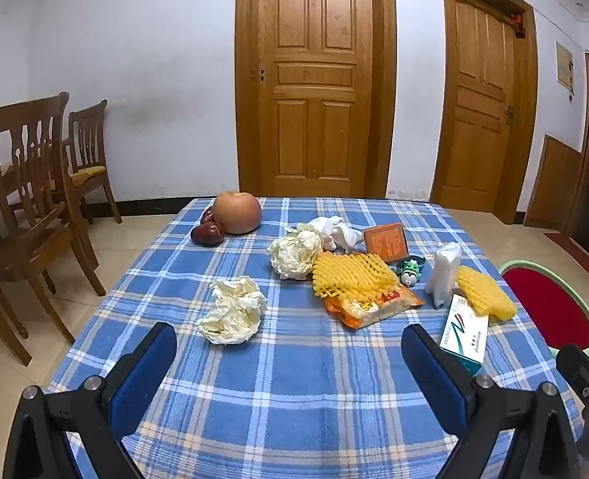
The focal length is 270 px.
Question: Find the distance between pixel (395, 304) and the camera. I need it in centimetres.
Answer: ~26.0 cm

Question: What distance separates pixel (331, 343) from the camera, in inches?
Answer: ~9.3 in

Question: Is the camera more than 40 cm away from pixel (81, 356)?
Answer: nope

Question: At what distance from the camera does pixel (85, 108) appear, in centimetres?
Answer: ~134.9 cm

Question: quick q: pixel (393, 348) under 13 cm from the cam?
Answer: nope

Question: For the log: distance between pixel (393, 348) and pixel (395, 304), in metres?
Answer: ~0.049 m

